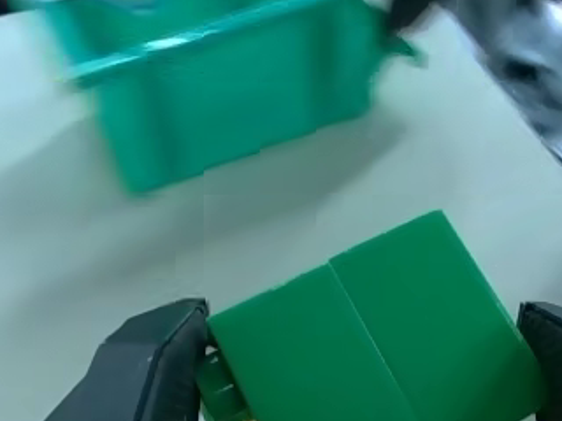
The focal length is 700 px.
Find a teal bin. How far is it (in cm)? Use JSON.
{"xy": [213, 51], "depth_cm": 32.0}
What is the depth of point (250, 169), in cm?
38.1
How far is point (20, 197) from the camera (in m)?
0.387
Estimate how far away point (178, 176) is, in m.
0.373
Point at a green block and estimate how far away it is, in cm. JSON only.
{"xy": [371, 367], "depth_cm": 9.6}
